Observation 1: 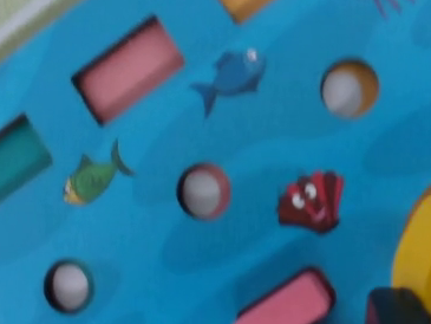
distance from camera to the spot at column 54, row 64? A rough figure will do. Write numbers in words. Sixteen centimetres.
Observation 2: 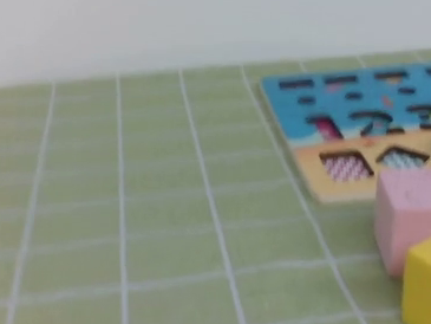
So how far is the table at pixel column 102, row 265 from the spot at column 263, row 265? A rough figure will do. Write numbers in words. Eight centimetres.
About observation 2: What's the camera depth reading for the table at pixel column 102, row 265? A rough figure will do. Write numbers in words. Thirty-five centimetres.
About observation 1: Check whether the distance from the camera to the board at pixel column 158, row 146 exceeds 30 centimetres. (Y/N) N.
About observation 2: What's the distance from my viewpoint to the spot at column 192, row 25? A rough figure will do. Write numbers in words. Fifty-eight centimetres.
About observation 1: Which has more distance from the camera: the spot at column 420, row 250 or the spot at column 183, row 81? The spot at column 183, row 81.
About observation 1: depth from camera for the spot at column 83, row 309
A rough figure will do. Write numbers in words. Sixteen centimetres.
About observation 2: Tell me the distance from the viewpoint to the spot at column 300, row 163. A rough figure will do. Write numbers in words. Forty-three centimetres.
